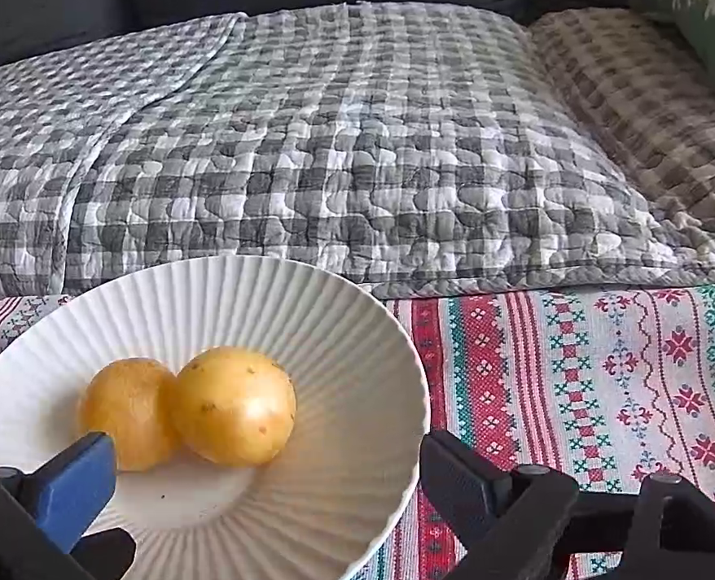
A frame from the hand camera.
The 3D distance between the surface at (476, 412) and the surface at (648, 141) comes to 26.1 centimetres.
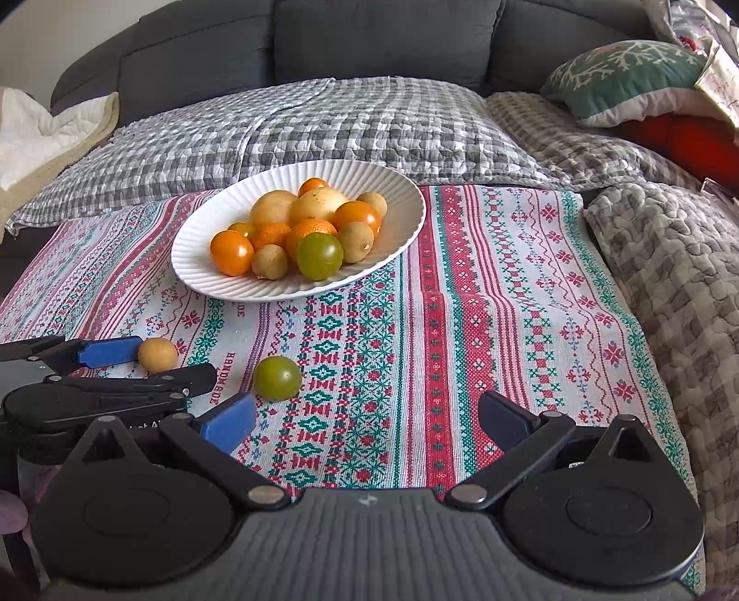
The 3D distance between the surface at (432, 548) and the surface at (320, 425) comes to 14.9 centimetres.
